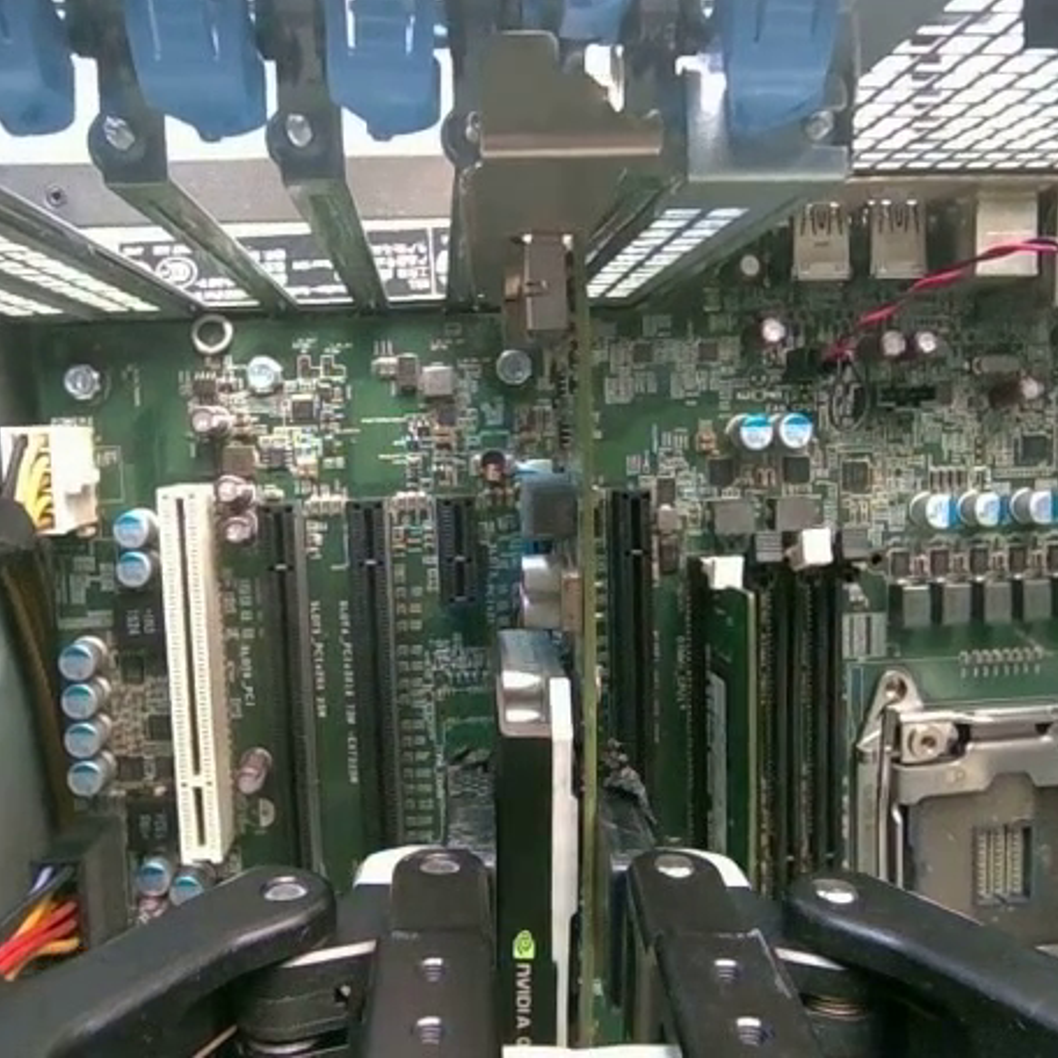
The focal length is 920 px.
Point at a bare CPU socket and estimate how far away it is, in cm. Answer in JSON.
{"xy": [1005, 827], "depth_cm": 23.0}
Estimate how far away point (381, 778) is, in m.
0.221
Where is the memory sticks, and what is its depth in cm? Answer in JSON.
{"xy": [732, 687], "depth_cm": 20.2}
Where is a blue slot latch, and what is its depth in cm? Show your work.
Pixel: (196, 49)
Edges: (133, 61), (250, 35)
Span in pixels = √((250 − 133)² + (61 − 35)²) = 120 px
Real span ≈ 1.2 cm
Distance = focal length × real span / span in pixels = 920 × 1.2 / 120 = 9.2 cm
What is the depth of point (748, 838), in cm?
20.1
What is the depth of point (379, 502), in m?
0.215
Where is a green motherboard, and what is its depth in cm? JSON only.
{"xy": [801, 548], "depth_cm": 20.6}
